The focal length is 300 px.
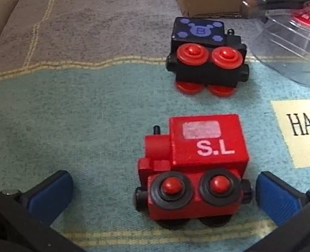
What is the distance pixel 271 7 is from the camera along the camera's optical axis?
0.580ft

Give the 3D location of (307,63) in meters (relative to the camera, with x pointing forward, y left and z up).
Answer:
(0.185, -0.107, 0.042)

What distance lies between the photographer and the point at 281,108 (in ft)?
0.615

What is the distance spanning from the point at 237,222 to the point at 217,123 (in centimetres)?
5.3

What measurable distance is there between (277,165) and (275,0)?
109 millimetres

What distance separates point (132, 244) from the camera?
13.9cm

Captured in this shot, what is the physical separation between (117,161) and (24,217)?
0.291 ft

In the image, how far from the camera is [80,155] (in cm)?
17.0

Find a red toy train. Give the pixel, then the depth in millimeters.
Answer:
[193, 166], 129 millimeters

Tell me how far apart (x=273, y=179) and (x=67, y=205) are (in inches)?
3.85

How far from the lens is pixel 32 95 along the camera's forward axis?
19.7 centimetres

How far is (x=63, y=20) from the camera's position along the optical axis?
244mm

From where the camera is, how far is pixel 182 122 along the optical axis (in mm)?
143

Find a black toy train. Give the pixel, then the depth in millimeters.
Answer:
(205, 55), 178 millimeters

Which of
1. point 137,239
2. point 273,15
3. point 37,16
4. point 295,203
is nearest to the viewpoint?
point 295,203

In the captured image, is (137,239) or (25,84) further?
(25,84)

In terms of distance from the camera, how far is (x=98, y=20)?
24.2 centimetres

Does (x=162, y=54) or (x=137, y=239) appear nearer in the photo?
(x=137, y=239)

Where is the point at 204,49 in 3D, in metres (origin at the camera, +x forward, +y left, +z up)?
(0.181, -0.031, 0.048)
